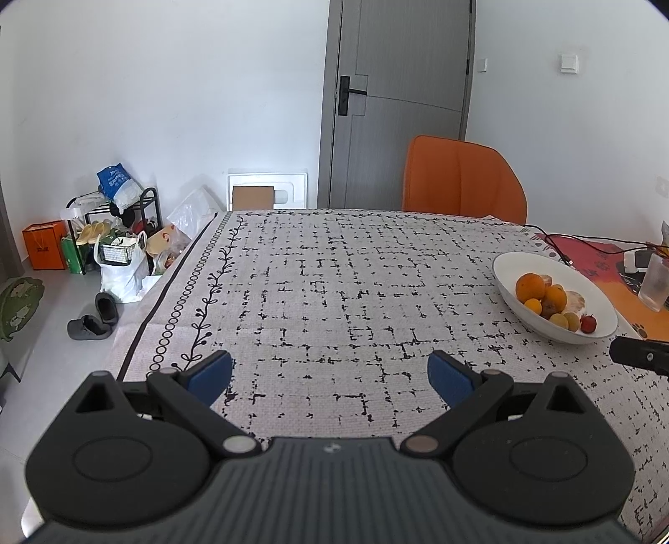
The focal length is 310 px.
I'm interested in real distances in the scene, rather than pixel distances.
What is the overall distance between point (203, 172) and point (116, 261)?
2.354 ft

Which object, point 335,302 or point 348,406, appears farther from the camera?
point 335,302

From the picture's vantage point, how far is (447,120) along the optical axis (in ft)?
5.31

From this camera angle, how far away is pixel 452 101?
156.0 cm

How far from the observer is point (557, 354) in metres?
0.28

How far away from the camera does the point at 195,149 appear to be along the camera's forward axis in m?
1.57

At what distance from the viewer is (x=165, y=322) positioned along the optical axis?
0.29 meters

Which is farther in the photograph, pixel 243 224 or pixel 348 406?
pixel 243 224

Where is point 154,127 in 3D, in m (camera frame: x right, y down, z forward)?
(-1.044, -0.899, 1.456)

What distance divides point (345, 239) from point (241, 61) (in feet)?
4.95

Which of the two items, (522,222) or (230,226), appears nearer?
(230,226)

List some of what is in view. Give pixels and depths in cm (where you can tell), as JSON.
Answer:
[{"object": "glass", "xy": [654, 285]}, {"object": "small red fruit", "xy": [588, 322], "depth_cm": 30.1}, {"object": "white bowl", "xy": [508, 268], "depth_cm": 39.7}, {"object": "patterned tablecloth", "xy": [335, 285], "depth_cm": 37.1}]

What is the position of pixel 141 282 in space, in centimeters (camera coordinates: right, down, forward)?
(-103.8, 1.6, 147.0)

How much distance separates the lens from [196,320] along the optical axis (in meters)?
0.30

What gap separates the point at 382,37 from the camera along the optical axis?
1.33 meters

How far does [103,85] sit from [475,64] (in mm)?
2275

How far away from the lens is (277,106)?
4.976 ft

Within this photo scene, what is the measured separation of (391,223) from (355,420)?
0.42m
